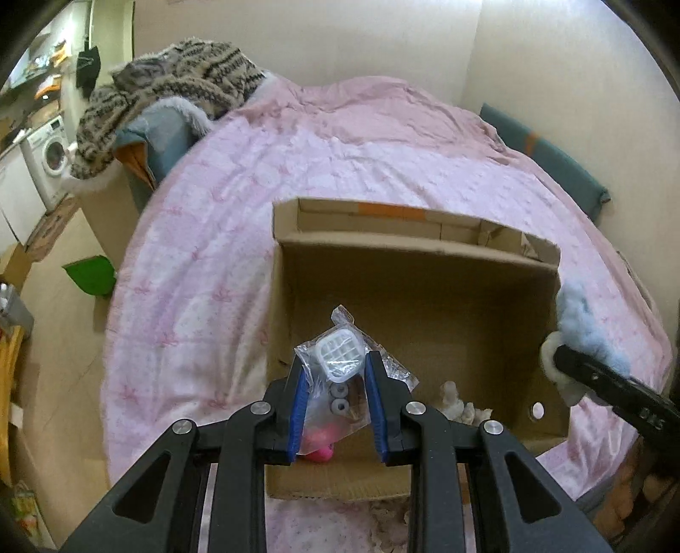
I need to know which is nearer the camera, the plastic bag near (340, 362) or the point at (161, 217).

The plastic bag near (340, 362)

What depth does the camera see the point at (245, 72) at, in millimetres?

592 millimetres

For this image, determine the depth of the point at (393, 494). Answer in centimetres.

13.7 centimetres

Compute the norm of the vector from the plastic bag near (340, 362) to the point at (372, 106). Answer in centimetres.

131.4 centimetres

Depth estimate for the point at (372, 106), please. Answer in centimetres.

104.1 centimetres

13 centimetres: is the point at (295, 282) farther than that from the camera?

Yep

